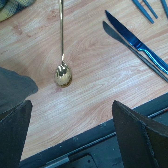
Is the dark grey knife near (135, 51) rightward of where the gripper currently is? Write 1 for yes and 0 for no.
1
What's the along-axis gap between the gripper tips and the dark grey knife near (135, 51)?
19 centimeters
